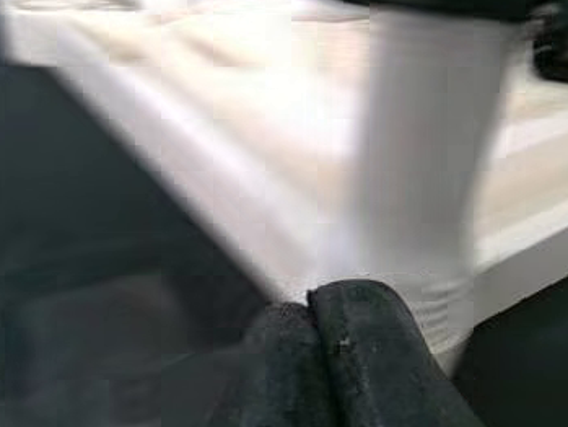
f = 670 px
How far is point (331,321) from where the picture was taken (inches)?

3.1 inches

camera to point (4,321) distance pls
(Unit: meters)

0.232 meters

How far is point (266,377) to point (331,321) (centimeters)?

1.3 centimeters

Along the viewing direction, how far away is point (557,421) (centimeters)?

21.8 centimeters

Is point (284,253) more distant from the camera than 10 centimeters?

yes

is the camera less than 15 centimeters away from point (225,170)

no

